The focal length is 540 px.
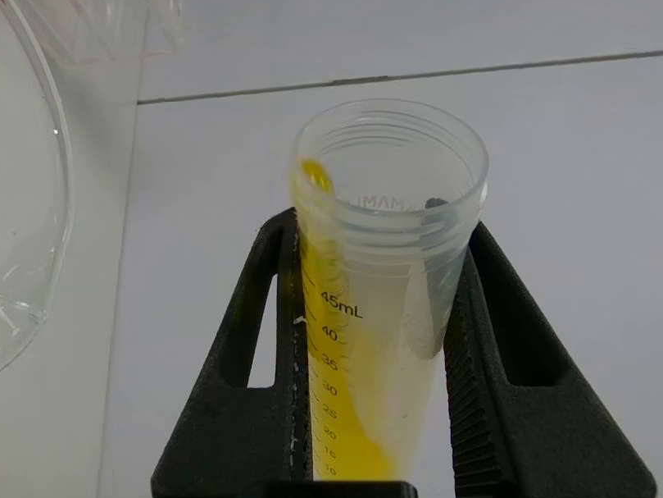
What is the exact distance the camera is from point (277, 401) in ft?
0.265

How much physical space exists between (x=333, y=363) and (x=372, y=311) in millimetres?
18

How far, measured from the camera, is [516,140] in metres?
0.366

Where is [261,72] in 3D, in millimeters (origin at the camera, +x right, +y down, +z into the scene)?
(-54, -135, 408)

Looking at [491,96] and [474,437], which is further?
[491,96]

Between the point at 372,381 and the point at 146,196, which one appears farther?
the point at 146,196

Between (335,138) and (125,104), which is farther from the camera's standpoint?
(125,104)

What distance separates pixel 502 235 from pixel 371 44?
0.177 m

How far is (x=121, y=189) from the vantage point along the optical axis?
379 millimetres

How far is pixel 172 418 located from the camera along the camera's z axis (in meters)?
0.329

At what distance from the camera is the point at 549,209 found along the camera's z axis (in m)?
0.348

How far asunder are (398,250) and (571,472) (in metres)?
0.043

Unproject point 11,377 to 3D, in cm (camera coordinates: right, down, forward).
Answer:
(-15.2, 6.1, 25.0)

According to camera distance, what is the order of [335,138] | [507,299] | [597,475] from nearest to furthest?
[597,475] < [507,299] < [335,138]

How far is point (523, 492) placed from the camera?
67 mm

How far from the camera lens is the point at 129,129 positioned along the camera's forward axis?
0.399 m

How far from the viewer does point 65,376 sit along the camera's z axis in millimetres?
294

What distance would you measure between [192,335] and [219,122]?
15.9 cm

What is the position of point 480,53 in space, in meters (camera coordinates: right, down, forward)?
(0.110, -0.144, 0.393)

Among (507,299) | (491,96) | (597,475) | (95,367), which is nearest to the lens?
(597,475)

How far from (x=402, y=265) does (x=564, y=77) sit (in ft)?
1.129

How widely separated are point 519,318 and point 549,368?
0.011 meters

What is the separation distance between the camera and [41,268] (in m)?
0.278
